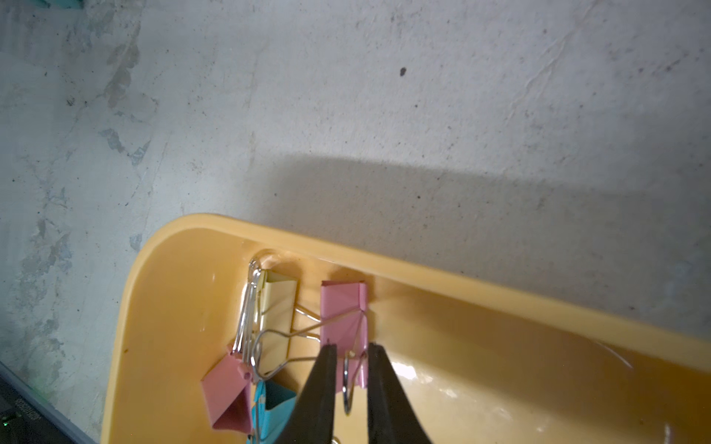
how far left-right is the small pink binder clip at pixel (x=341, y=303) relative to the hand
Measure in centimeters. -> 0.6 cm to the left, roughly.
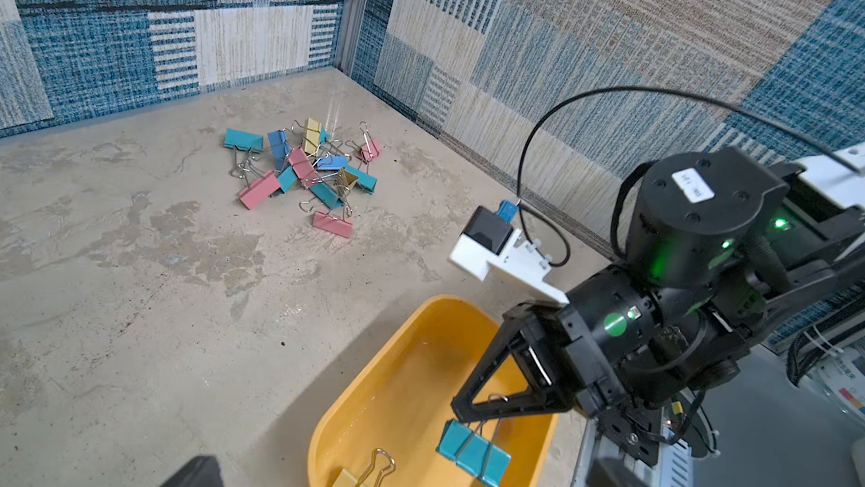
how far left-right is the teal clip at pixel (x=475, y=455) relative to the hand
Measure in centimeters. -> 4.9 cm to the right, roughly.
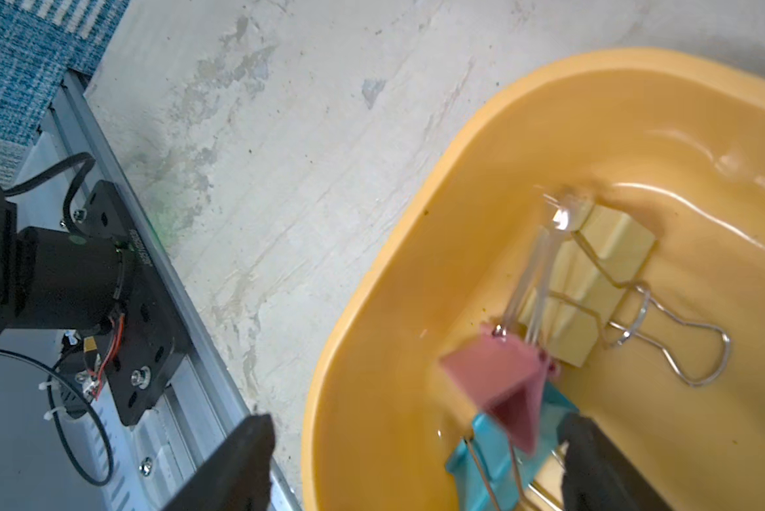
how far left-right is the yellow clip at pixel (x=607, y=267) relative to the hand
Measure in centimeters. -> 6.5 cm to the right, roughly.
